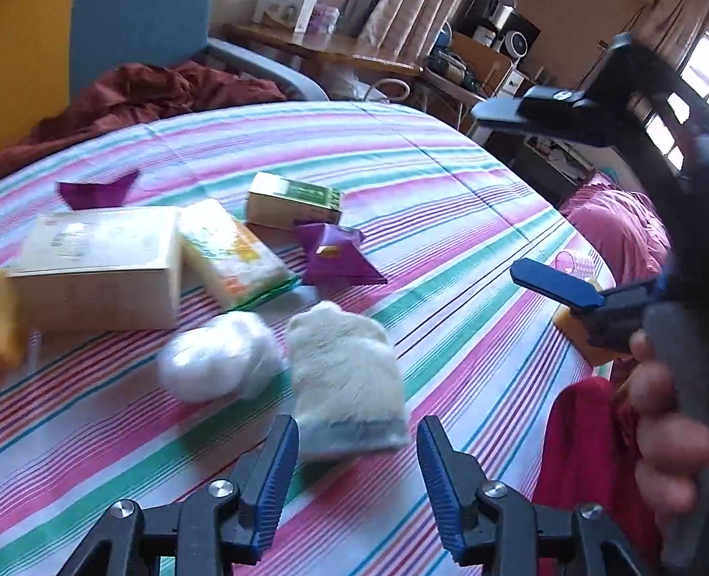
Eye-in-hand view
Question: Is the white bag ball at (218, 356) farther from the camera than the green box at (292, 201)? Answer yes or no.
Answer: no

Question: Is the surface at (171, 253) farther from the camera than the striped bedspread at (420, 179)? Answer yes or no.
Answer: no

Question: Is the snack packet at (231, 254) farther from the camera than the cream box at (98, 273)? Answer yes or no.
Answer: yes

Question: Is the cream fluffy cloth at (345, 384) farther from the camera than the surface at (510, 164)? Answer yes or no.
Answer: no

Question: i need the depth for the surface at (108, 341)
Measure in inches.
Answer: In this image, the depth of the surface at (108, 341) is roughly 6.0 in.

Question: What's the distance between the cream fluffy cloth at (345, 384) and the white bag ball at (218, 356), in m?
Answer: As the crow flies, the cream fluffy cloth at (345, 384) to the white bag ball at (218, 356) is 0.056 m.

